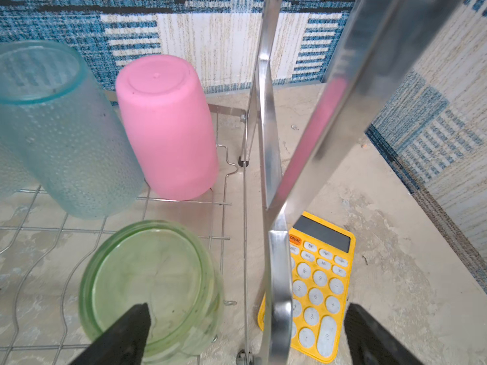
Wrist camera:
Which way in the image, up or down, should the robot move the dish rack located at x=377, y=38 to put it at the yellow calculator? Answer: Down
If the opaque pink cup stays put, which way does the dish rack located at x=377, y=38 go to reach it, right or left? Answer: Left
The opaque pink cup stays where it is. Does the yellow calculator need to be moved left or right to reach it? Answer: Left
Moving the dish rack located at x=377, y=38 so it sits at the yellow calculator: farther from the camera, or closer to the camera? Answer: Farther
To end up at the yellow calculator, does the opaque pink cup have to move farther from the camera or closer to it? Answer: Farther
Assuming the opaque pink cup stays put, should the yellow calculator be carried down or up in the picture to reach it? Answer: Up
